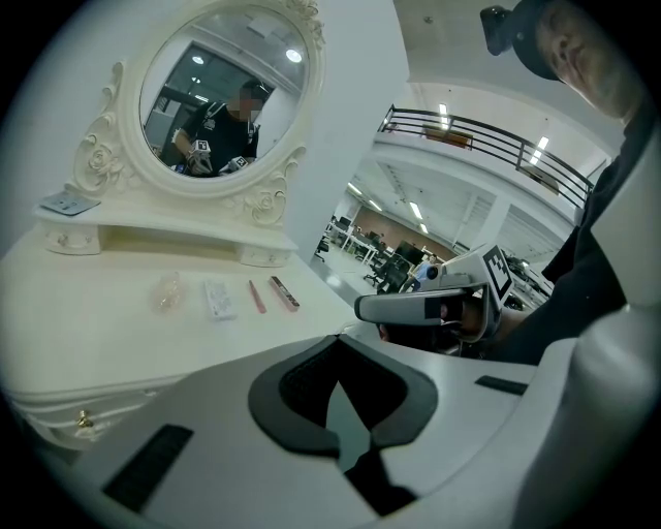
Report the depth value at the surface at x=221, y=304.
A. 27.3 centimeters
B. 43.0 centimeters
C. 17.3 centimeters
A
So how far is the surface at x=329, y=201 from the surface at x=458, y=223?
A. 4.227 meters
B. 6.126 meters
A
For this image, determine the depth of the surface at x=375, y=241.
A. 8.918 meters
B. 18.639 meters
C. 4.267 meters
C
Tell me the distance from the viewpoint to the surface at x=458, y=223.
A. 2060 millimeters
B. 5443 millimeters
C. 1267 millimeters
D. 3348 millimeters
D
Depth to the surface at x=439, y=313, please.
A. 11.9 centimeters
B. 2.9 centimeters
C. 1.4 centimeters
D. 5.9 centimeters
A
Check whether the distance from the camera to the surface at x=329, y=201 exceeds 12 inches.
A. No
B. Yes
B
